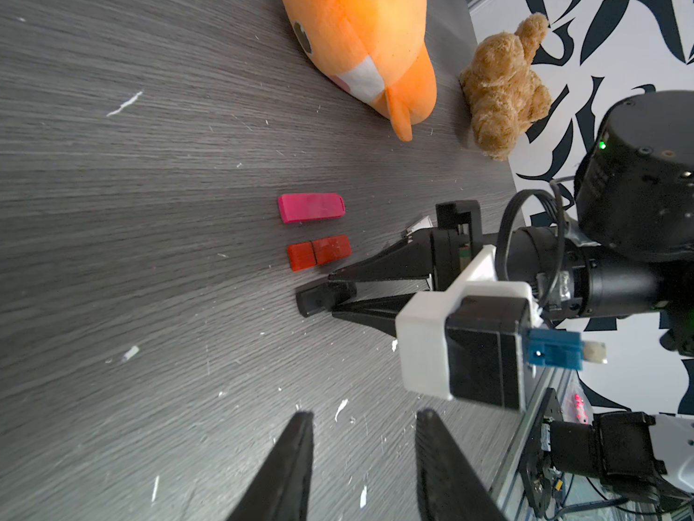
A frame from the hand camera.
(1) What depth would a depth sensor at the camera report for the point at <351, 150>? In millimetres, please. Return JSON.
Solution: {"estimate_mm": 285}
(2) I want to know how far the point at <345, 285> is from the camera. In millimetres, please. Return JSON.
Solution: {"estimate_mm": 235}
(3) how far past the point at <417, 461> is the point at <570, 299>, depth-wise
In millimetres, please. Return JSON.
Solution: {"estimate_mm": 84}
(4) I'd like the distance from the camera to the point at <84, 264>. In millimetres, please. Return JSON.
Solution: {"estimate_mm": 141}
(5) Along the viewing direction, how far away is the point at <542, 402>? In millimetres, please. Return JSON.
Solution: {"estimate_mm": 491}
